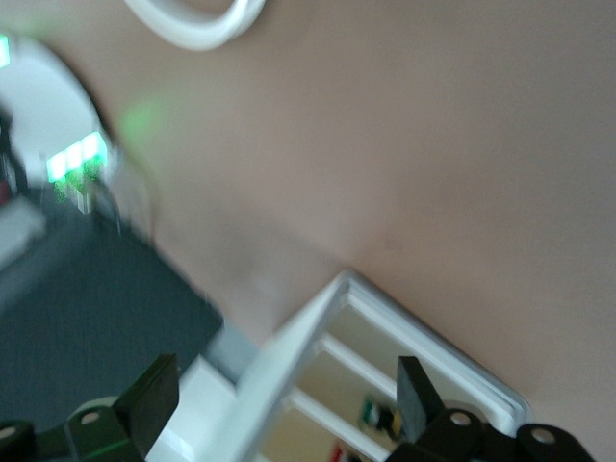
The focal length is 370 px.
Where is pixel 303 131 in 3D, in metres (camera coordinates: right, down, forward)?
(-0.007, -0.096, 0.344)

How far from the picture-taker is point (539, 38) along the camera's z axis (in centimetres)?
21.0

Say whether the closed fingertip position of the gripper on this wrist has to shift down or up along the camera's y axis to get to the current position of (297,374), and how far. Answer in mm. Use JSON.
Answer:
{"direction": "down", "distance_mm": 76}

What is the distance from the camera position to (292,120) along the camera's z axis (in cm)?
34.2

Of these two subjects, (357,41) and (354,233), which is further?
(354,233)

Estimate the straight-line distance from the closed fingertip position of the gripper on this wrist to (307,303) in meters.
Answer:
0.408

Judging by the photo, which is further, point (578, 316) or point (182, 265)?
point (182, 265)

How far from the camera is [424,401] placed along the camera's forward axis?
0.382 ft

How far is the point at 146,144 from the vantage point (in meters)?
0.495

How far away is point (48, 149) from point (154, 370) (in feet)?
1.508

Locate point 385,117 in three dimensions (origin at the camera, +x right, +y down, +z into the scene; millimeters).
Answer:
(58, -92, 293)

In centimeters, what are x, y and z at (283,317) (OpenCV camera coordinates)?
(-4.8, 14.2, 64.7)

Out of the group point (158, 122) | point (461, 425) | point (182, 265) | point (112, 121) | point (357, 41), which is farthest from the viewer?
point (182, 265)

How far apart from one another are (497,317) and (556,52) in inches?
10.14

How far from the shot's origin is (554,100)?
0.226 metres

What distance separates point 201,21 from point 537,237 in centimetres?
33.0

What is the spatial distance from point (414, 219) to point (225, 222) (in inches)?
11.18

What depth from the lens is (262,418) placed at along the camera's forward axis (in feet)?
1.090

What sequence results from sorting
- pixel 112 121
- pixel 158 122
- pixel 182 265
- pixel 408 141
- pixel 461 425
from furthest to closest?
pixel 182 265
pixel 112 121
pixel 158 122
pixel 408 141
pixel 461 425

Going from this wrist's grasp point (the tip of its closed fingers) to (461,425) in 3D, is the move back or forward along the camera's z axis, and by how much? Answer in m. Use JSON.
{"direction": "back", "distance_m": 0.063}

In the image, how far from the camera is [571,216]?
269mm

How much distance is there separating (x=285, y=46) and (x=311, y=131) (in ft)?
0.243

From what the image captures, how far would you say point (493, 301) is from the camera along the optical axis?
36.7 cm

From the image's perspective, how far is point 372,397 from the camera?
17.58 inches

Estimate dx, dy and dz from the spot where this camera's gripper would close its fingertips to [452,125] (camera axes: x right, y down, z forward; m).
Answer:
(0.113, -0.142, 0.105)

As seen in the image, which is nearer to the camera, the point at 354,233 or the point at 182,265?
the point at 354,233

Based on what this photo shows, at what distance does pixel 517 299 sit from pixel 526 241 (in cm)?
7.6
